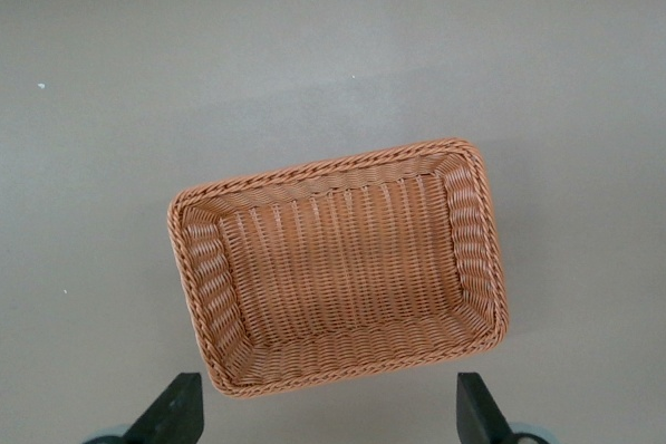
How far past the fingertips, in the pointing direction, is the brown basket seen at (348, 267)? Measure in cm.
33.2cm
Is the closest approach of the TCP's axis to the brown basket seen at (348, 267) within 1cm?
no
